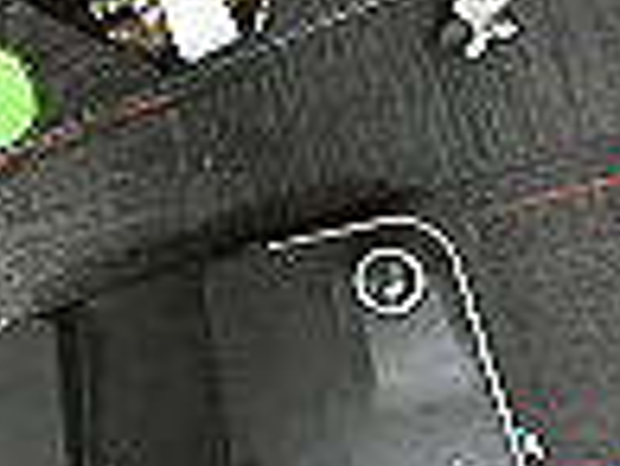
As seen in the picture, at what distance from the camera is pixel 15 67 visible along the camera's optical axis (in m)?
0.591

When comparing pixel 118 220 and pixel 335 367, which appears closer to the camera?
pixel 335 367

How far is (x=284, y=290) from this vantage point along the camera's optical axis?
1.682 feet

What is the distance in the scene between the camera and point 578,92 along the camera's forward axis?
722 mm

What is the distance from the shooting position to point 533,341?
2.361 feet

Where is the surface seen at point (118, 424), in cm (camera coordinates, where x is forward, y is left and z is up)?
(57.1, 20.4, -20.6)

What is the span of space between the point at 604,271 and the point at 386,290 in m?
0.351

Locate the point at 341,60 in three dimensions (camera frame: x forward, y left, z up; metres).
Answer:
(0.794, -0.042, 0.239)

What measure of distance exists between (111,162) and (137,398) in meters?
0.445

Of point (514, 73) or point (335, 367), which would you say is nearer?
point (335, 367)

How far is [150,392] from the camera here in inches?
22.47

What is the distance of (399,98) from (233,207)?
0.273 metres

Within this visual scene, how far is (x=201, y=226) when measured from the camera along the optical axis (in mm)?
832

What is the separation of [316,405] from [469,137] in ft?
1.385

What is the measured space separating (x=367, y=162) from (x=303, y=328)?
13.38 inches

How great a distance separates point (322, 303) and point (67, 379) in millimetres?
304

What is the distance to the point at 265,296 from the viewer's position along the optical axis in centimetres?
51.7

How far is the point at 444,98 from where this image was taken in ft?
2.489

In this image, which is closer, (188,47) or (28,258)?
(188,47)

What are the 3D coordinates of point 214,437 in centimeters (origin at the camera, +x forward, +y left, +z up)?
(53.6, 9.3, -20.0)

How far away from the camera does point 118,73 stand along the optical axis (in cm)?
88.0
